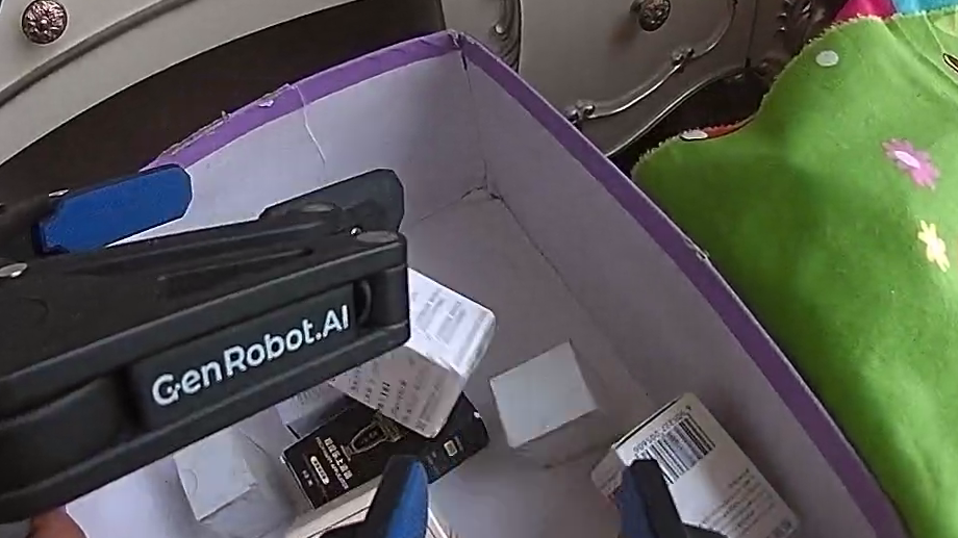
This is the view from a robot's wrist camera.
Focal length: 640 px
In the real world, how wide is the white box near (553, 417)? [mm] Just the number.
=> 40
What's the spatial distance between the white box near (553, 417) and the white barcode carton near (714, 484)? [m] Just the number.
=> 0.078
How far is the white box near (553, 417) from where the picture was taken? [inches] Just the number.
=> 10.5
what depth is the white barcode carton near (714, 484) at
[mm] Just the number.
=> 212
